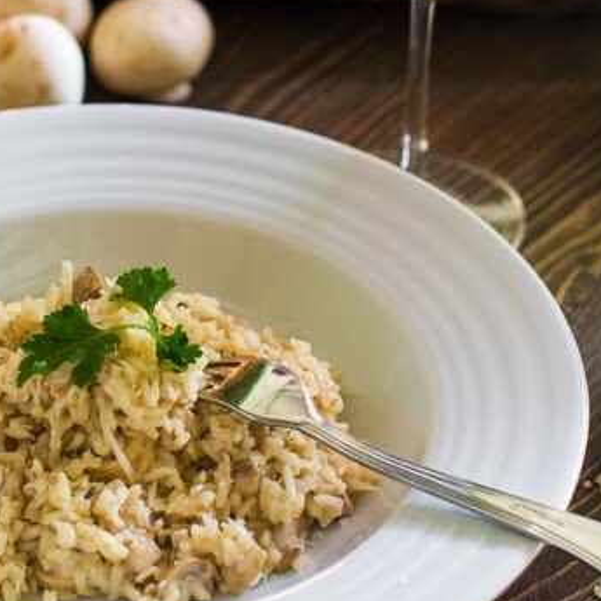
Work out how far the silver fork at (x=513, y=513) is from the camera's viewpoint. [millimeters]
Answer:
659 mm
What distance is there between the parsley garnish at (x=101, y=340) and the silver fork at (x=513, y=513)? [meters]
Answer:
0.136 m
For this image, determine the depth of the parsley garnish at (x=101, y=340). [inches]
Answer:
27.2 in
